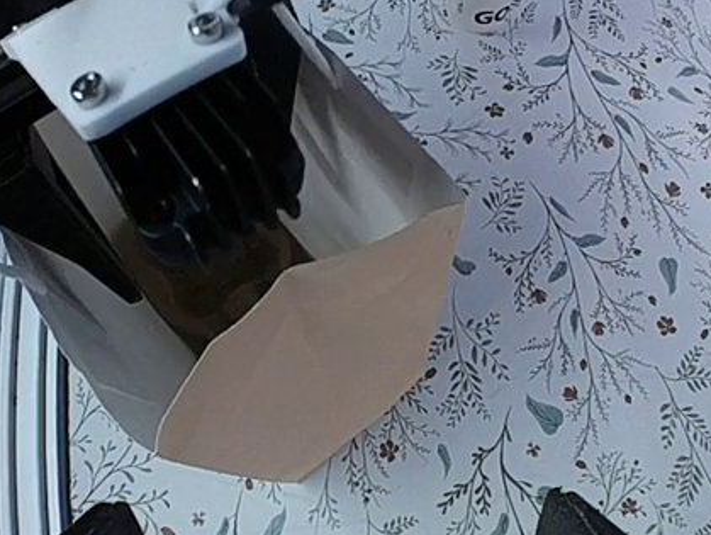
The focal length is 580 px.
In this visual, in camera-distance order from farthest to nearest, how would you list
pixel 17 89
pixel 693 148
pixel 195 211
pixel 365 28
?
pixel 365 28 → pixel 693 148 → pixel 17 89 → pixel 195 211

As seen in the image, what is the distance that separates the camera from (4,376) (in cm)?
41.0

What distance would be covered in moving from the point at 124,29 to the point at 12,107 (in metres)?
0.058

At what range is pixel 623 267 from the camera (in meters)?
0.431

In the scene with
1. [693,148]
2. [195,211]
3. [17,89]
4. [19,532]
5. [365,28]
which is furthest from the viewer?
[365,28]

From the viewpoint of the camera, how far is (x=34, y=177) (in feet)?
0.487

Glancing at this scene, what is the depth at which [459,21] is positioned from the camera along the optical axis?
1.705 feet

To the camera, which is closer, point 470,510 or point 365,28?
point 470,510

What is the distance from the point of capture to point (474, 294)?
42.8 centimetres

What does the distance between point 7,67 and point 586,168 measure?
17.51 inches

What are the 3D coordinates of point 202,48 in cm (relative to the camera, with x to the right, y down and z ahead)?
(-3.0, -4.4, 10.7)

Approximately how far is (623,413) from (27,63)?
41.9cm

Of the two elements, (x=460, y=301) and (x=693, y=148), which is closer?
(x=460, y=301)

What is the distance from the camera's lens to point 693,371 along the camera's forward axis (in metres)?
0.397

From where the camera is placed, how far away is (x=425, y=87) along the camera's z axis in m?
0.502

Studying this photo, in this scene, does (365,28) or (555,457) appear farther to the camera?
(365,28)

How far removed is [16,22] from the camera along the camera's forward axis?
0.138 metres

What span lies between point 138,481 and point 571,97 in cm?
48.7

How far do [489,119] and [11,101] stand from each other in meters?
0.417

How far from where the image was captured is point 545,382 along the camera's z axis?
0.401 metres

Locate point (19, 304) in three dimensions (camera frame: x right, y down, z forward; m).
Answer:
(-0.285, 0.035, 0.435)

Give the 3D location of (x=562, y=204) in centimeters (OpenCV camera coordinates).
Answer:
(17.0, -5.0, 45.3)

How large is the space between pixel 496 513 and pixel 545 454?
0.054 meters
